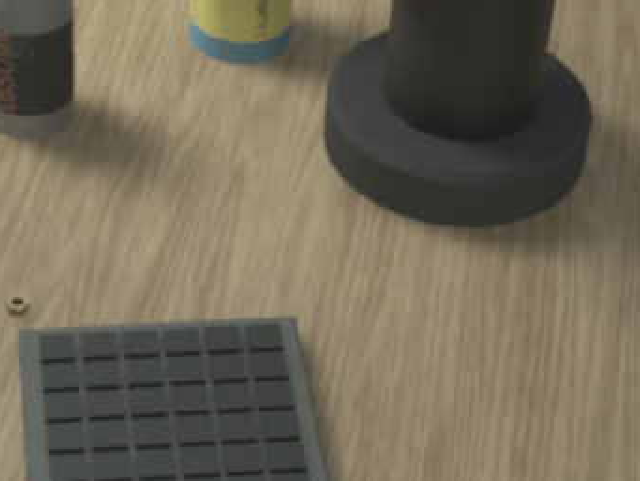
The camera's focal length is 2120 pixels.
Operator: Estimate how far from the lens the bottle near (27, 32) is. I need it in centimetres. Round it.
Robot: 106 centimetres
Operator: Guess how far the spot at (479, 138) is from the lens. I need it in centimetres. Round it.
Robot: 107 centimetres
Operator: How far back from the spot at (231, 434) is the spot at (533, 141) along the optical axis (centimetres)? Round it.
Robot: 15 centimetres
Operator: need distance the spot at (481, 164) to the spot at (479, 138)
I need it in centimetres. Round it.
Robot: 2 centimetres
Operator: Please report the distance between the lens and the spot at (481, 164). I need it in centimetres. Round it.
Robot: 106 centimetres
